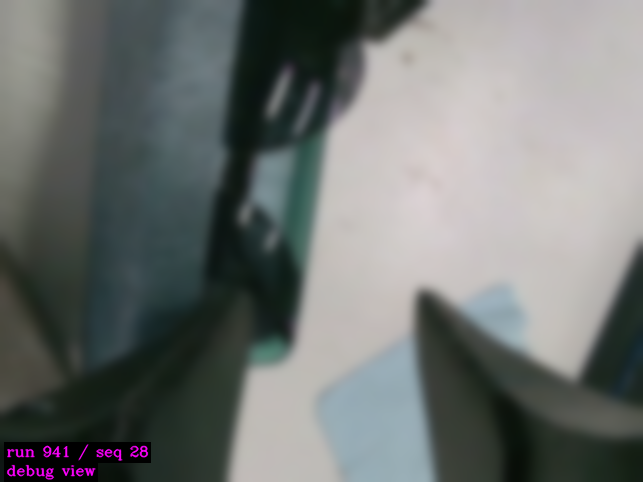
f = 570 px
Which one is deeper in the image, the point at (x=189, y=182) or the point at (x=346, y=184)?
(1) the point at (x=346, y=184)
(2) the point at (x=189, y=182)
(1) the point at (x=346, y=184)
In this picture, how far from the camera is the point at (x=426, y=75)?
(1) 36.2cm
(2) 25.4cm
(2) 25.4cm
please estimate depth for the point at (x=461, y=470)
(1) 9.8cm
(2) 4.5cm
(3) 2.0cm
(1) 9.8cm
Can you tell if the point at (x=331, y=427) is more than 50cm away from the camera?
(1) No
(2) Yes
(1) No
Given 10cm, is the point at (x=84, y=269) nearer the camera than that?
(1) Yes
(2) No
(2) No
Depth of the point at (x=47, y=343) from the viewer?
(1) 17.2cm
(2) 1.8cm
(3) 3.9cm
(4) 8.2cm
(1) 17.2cm
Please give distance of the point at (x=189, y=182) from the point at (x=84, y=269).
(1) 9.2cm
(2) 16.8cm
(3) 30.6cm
(1) 9.2cm
